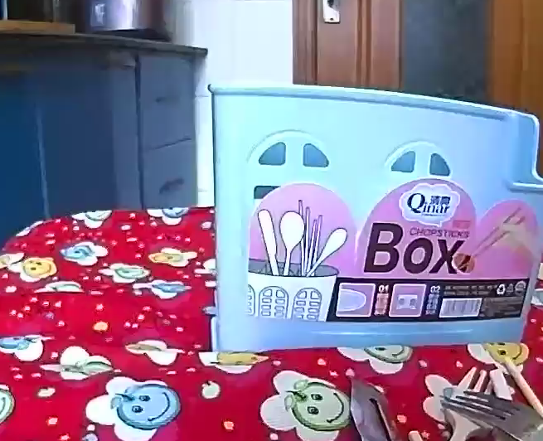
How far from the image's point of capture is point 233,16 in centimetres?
142.9

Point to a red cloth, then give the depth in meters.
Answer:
(81,429), 0.182 meters

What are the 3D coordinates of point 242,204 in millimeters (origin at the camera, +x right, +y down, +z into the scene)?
(-13, -8, 238)

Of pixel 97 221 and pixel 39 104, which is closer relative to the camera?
pixel 97 221

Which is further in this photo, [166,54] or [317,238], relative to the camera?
[166,54]

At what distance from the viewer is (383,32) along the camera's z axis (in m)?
1.364

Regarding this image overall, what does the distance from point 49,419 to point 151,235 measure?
0.264 metres

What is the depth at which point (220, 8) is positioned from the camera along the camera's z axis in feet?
4.678

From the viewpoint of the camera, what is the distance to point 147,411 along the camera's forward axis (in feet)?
0.634

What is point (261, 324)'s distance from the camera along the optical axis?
253 mm

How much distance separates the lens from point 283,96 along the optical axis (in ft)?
0.740

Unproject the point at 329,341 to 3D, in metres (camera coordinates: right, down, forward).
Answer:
(0.030, 0.061, 0.256)

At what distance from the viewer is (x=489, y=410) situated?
19.6 centimetres

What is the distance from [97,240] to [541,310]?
0.368 m

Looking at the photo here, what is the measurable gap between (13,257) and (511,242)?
374mm

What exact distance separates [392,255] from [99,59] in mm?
859

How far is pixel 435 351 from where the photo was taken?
25.0cm

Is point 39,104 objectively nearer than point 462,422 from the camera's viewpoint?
No
